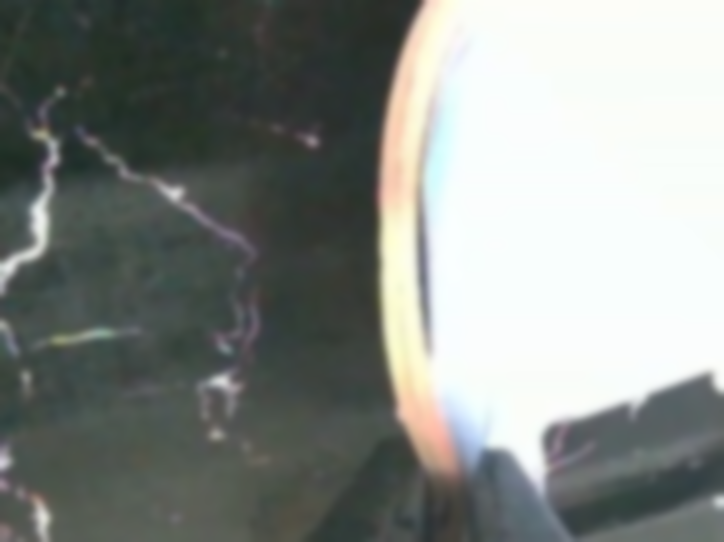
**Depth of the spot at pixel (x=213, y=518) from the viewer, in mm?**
Its depth is about 232 mm.

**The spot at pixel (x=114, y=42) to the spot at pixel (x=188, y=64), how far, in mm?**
I get 11 mm.

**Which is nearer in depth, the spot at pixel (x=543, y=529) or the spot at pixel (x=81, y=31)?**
The spot at pixel (x=543, y=529) is closest.

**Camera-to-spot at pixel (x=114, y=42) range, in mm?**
I'd say 163 mm.

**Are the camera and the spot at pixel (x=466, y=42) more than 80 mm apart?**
yes

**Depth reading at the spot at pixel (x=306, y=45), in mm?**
Its depth is about 172 mm.

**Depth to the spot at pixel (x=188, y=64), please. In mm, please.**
That's 168 mm.

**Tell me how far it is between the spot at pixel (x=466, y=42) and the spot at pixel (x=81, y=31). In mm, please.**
Estimated: 50 mm.

